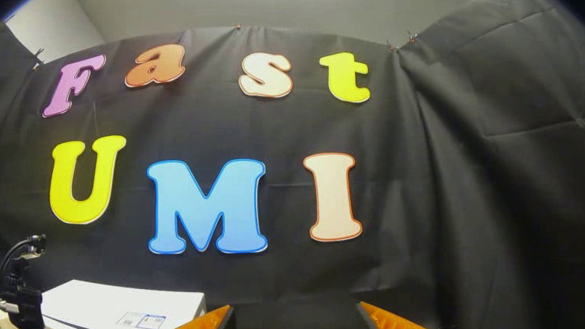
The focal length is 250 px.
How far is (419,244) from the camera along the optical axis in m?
0.68

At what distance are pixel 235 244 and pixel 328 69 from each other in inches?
30.04

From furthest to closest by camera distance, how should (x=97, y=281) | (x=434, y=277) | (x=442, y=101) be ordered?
(x=442, y=101) > (x=434, y=277) > (x=97, y=281)

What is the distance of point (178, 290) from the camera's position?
536 mm

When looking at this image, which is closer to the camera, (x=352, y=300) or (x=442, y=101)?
(x=352, y=300)

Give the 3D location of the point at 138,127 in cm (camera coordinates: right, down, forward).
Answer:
(-45.9, -14.7, 63.8)

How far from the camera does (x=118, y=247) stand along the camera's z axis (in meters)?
0.53

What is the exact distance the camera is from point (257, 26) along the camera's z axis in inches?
34.74

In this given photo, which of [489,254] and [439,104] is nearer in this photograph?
[489,254]

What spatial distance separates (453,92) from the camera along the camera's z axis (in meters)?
0.70

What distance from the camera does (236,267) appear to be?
595 millimetres

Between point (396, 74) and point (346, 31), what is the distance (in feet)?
1.09

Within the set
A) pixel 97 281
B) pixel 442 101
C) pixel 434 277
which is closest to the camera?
pixel 97 281

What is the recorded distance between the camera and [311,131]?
30.57 inches

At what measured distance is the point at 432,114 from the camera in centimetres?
79.1

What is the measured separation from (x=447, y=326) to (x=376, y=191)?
0.58 m

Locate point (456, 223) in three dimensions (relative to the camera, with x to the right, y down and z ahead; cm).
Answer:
(50.4, 17.9, 61.1)

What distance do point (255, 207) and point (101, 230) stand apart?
47.0cm

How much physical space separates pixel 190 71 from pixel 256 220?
1.982 feet

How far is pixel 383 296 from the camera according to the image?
0.63 metres

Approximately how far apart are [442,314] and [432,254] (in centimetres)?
24.2

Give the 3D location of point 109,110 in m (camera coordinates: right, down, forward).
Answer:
(-0.585, -0.234, 0.624)

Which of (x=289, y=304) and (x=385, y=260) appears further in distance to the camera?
(x=385, y=260)
